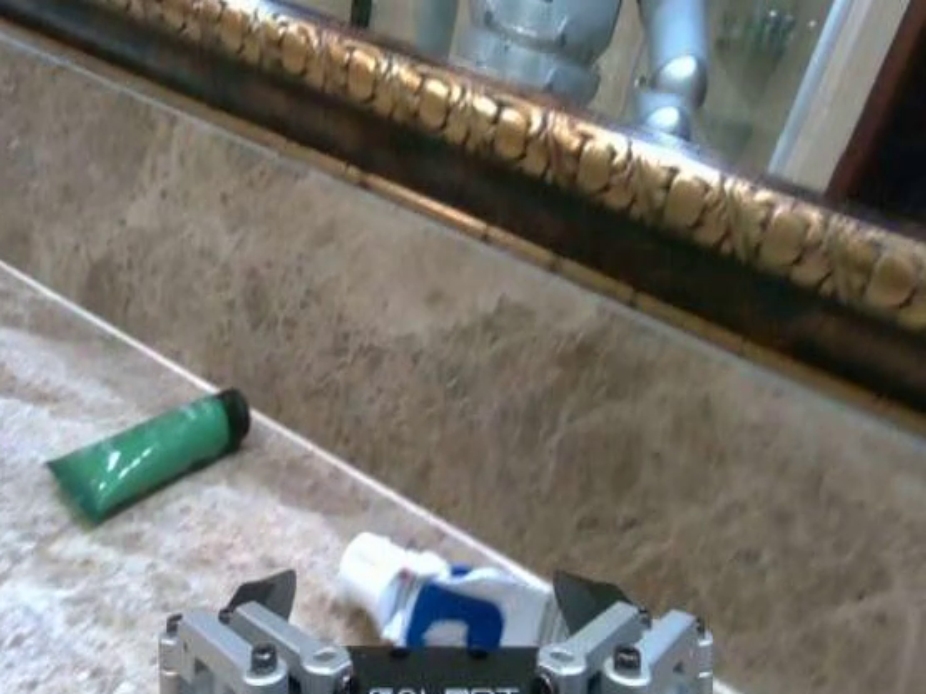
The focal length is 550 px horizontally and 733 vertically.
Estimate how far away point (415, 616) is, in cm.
22.7
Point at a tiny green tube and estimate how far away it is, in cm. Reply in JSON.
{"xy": [105, 475], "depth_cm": 25.4}
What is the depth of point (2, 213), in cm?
39.8
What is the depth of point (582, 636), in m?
0.137
